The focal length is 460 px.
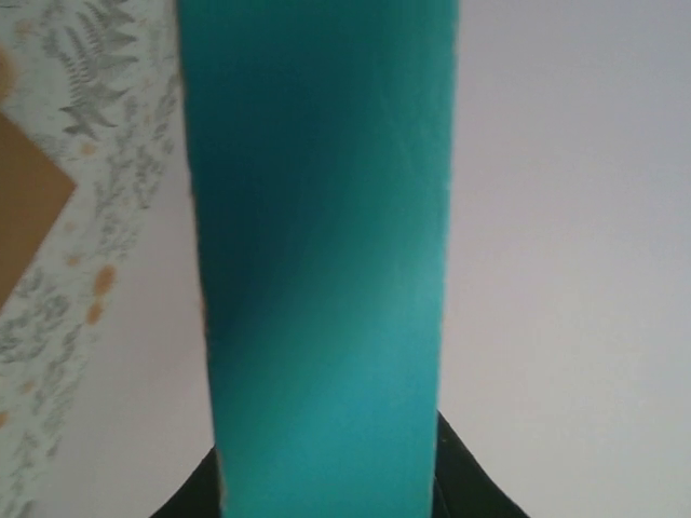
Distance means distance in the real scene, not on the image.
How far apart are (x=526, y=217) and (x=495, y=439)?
9.53 inches

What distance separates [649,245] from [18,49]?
0.61 meters

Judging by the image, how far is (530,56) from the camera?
55.3cm

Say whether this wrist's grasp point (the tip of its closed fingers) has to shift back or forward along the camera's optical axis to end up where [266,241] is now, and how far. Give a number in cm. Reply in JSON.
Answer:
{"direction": "back", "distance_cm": 4.2}

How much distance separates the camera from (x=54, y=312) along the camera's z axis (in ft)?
1.50

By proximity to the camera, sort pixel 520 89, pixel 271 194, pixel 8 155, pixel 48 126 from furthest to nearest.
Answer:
pixel 520 89 → pixel 48 126 → pixel 8 155 → pixel 271 194

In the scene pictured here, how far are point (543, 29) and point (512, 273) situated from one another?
29.1 centimetres

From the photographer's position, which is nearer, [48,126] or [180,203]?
[48,126]

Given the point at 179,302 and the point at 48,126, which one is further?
the point at 179,302

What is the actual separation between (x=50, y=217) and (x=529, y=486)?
543 mm

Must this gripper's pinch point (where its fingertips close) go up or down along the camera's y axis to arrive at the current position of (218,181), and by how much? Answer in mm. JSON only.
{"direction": "up", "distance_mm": 43}

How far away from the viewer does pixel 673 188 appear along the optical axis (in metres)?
0.52

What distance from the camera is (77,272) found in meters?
0.47

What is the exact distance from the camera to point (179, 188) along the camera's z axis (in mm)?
572

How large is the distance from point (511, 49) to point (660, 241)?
0.887 ft

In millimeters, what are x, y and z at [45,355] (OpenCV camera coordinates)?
(-316, 102, 463)

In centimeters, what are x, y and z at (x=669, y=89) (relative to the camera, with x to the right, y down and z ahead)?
(35.6, -18.7, 53.3)

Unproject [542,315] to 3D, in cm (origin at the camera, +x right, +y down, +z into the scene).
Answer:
(21.0, 6.1, 51.0)

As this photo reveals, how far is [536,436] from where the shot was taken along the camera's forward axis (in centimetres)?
49.2

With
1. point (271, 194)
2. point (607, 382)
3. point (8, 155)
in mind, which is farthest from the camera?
point (607, 382)

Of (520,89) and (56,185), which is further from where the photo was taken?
(520,89)

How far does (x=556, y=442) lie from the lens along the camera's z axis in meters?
0.49

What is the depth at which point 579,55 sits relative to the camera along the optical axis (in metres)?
0.55

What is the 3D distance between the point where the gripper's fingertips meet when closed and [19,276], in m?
0.42

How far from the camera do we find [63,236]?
1.430 feet

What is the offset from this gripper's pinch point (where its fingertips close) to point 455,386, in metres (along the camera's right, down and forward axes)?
(0.122, 0.103, 0.412)

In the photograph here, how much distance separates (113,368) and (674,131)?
694 mm
